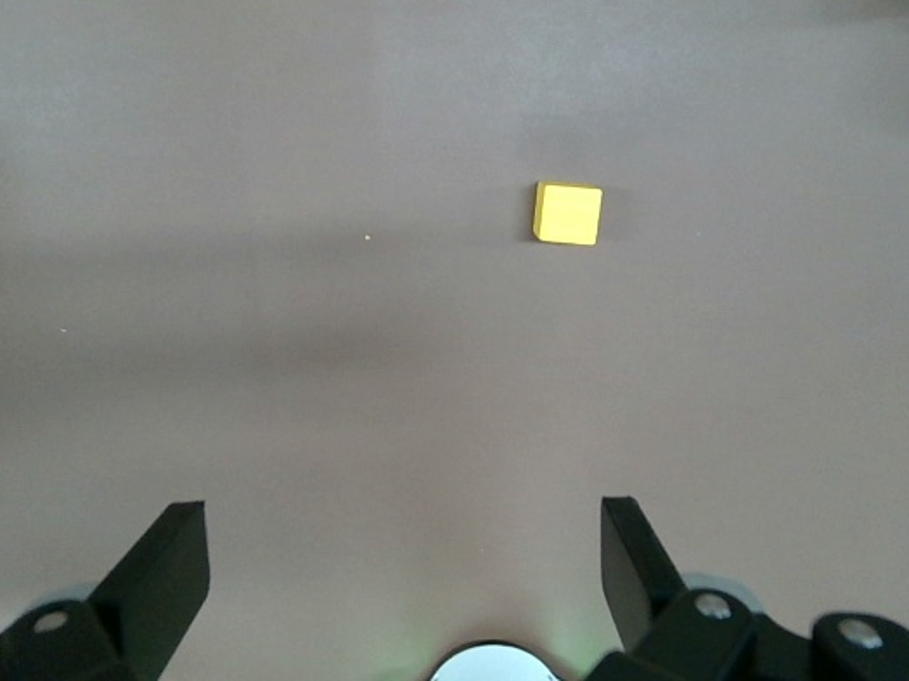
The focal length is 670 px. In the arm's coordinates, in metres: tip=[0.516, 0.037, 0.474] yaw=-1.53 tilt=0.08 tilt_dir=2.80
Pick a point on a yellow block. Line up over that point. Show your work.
Yellow block: at (567, 214)
Where the gripper would land: (447, 235)
Offset right in the image ≈ 0.105 m
Offset up in the image ≈ 0.025 m
Image right, in the arm's axes = (cos(yaw), sin(yaw)) = (cos(-1.53), sin(-1.53)) = (0.041, -0.999)
Image up, in the arm's axes = (-sin(yaw), cos(yaw)) = (0.999, 0.041)
Move = offset right * image right + offset up * image up = 0.105 * (0.041, -0.999) + 0.025 * (0.999, 0.041) = (0.029, -0.104) m
Goal = tip + move = (0.516, 0.037) + (0.029, -0.104) = (0.545, -0.067) m
Length of the move = sqrt(0.029^2 + (-0.104)^2) = 0.108 m
Lined up before the move (within 0.02 m)? 0.108 >= 0.02, so no
